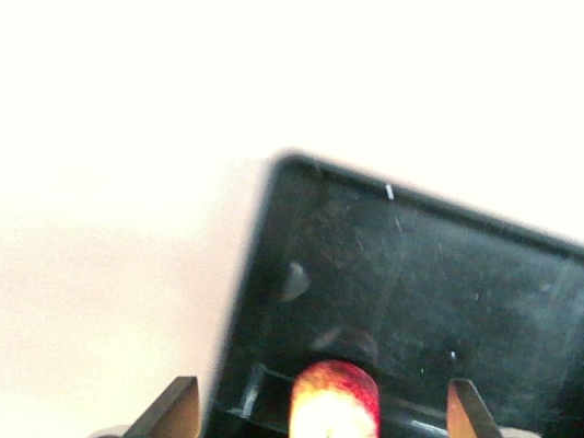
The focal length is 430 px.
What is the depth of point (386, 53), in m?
0.303
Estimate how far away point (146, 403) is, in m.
0.360
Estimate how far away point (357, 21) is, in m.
0.301
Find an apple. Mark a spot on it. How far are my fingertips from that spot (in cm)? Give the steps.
Where the fingertips would meet: pixel (323, 401), depth: about 16.4 cm
Apple: pixel (336, 408), depth: about 27.9 cm
Forward = object depth - fingertip depth = 27.9 - 16.4 = 11.5 cm
Right of the fingertips: about 0.1 cm
Down from the fingertips: about 4.8 cm
Straight-line distance = sqrt(forward^2 + right^2 + down^2) = sqrt(11.5^2 + 0.1^2 + 4.8^2) = 12.5 cm
